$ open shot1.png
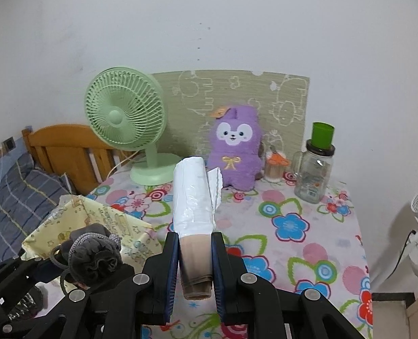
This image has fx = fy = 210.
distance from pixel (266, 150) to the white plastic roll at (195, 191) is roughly 0.496 m
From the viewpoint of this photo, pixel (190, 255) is 0.109 m away.
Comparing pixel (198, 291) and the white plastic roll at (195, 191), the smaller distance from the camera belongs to pixel (198, 291).
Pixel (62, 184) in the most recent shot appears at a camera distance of 0.893 m.
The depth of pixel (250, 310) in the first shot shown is 0.064 m.
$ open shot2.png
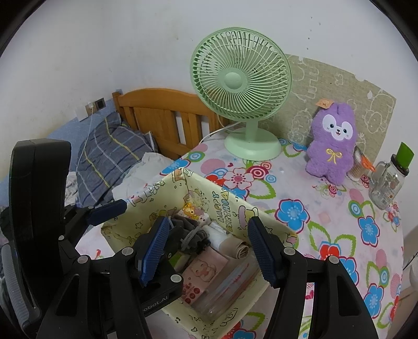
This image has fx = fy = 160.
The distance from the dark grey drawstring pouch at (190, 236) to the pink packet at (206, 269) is 0.051 m.
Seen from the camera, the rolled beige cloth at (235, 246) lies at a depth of 0.178 m.
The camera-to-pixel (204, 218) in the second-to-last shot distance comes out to 0.125 m.
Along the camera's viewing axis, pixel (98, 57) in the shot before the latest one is 0.606 m out.
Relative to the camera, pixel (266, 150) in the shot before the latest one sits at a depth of 0.593 m.
